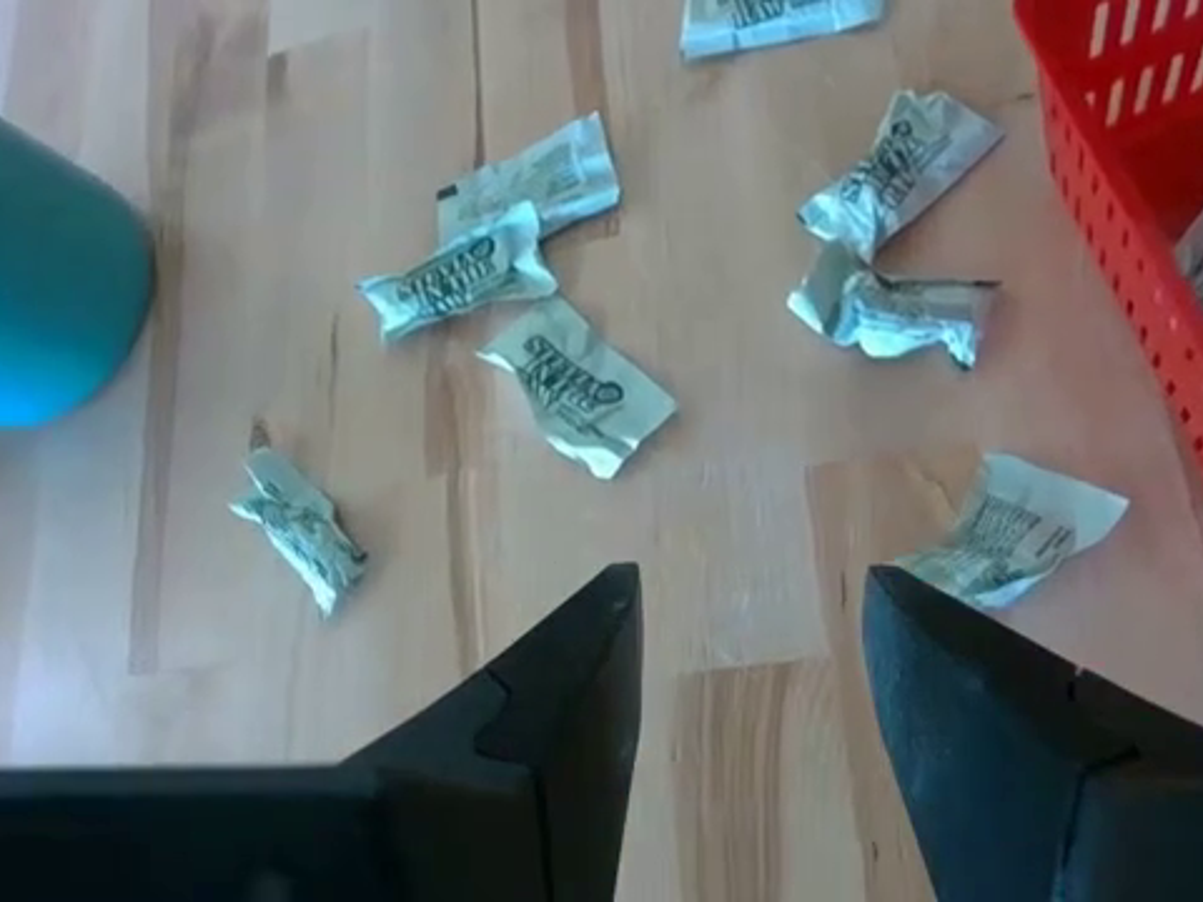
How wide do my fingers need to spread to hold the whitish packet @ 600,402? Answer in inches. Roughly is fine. 1 inch.
